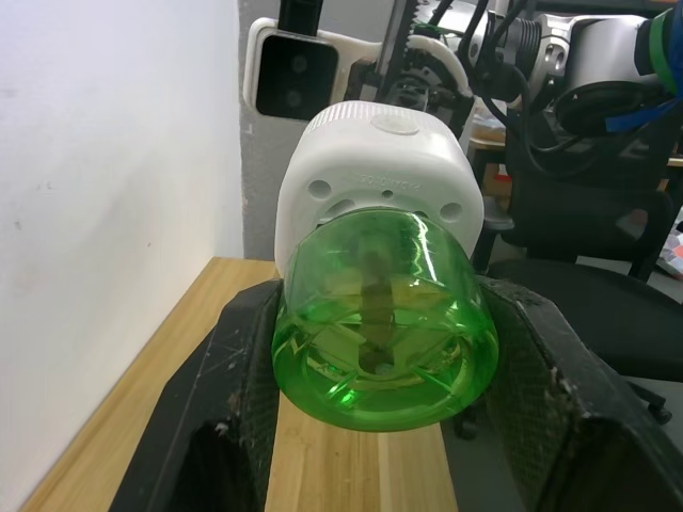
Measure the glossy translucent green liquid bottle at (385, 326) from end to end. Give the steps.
Real size ≈ 4.4 cm
Edges: (385, 209), (385, 430)
Size in the image = 430 - 209 = 221 px
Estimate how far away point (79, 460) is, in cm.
31.1
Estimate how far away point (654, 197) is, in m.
0.977
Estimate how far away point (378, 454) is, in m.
0.316
